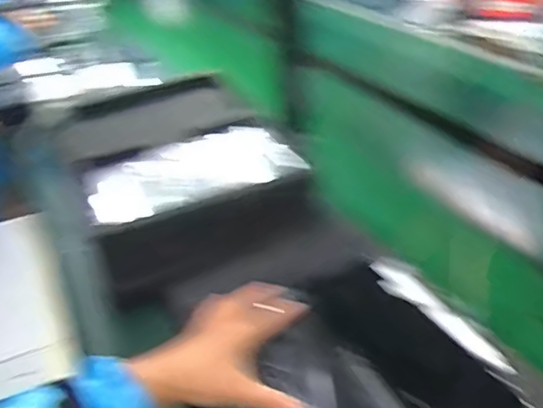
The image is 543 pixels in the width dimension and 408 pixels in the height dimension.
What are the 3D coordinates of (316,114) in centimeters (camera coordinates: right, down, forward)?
(6.7, -13.3, 83.5)

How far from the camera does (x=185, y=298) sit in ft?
2.136

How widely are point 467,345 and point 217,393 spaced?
0.803 ft

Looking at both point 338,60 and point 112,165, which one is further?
point 338,60

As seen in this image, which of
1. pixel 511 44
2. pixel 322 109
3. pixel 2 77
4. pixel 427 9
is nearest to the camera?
pixel 322 109

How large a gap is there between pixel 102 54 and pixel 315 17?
0.522 meters

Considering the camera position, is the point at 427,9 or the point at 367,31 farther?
the point at 427,9

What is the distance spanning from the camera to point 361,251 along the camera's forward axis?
0.644 metres

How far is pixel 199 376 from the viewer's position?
1.611ft

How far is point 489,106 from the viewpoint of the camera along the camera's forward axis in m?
0.971

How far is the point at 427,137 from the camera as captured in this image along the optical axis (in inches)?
39.77

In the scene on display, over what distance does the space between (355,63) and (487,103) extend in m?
0.637

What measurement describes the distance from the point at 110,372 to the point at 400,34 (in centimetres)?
133.2

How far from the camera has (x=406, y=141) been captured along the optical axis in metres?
1.016

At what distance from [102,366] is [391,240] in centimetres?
37.3

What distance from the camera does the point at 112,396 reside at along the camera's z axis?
0.455 meters

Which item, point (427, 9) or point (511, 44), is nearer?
point (511, 44)

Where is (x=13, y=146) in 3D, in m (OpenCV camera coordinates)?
(-0.489, -0.110, 1.045)

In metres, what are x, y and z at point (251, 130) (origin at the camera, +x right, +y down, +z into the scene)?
(-0.029, -0.107, 0.817)

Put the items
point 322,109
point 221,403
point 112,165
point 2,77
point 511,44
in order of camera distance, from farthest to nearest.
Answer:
1. point 511,44
2. point 2,77
3. point 322,109
4. point 112,165
5. point 221,403

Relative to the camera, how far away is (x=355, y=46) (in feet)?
4.971

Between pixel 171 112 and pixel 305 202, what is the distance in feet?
1.208

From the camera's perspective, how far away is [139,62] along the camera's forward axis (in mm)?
1339
